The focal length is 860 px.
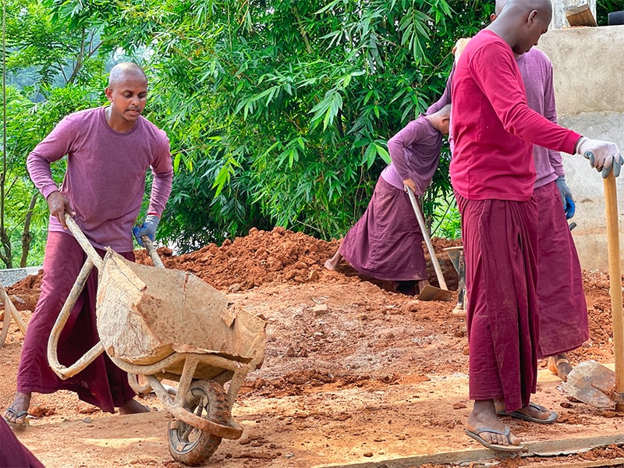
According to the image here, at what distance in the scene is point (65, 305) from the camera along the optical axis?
3975 millimetres

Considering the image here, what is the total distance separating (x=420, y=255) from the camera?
24.7 feet

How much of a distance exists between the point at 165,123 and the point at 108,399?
6.55m

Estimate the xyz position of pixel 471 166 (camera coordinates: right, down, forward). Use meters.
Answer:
(0.66, -0.28, 3.58)

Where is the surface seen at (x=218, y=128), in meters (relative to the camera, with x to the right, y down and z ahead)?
(-1.01, -1.14, 9.29)

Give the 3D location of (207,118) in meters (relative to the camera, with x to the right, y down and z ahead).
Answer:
(-1.15, -1.26, 9.41)

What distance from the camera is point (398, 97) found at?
8.40m

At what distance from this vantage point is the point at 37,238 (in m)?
18.0

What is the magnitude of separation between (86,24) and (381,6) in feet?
17.1

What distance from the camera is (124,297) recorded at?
3.37 meters

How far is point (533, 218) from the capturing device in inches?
144

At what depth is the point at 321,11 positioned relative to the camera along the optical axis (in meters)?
7.99

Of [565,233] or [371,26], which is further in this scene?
[371,26]

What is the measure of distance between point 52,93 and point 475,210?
9405 millimetres

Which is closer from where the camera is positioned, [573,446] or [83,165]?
[573,446]

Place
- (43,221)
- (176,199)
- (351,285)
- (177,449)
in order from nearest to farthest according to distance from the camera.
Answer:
(177,449) < (351,285) < (176,199) < (43,221)

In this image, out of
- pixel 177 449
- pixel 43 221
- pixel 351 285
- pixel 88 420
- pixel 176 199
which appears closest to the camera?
pixel 177 449

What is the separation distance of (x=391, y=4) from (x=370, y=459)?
5.37 metres

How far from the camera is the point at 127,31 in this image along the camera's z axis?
10.5m

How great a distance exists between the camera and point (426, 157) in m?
7.13

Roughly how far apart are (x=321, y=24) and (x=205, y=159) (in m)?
2.83

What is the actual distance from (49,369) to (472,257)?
2.14 m
